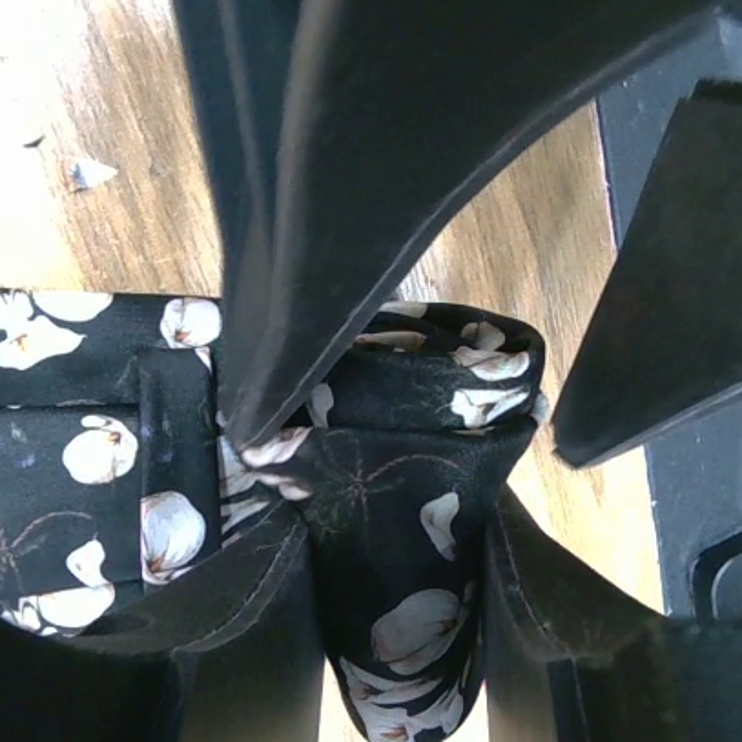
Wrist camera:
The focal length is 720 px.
Q: Is the floral cloth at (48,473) to your left, gripper-wise?
A: yes
